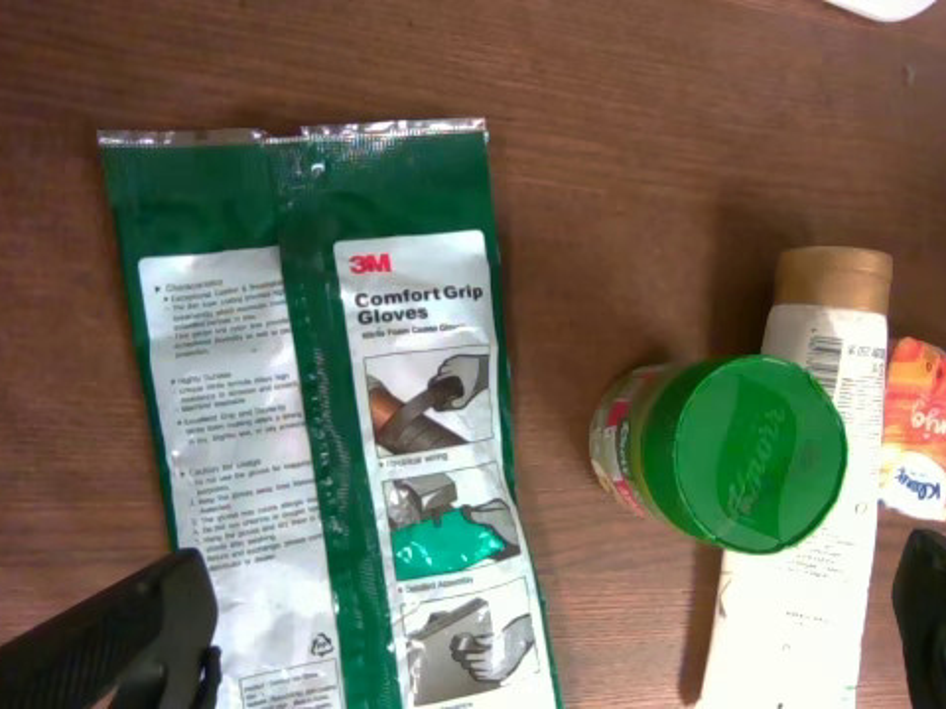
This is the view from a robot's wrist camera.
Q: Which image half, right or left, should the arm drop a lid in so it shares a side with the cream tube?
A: Right.
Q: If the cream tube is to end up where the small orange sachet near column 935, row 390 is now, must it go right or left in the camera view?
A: Right.
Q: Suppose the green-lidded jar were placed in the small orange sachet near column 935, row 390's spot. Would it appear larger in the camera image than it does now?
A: No.
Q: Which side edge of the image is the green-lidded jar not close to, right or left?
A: Left.
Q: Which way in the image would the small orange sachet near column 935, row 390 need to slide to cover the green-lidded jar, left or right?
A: Left.
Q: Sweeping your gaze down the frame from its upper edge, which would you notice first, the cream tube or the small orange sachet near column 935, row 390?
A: The small orange sachet.
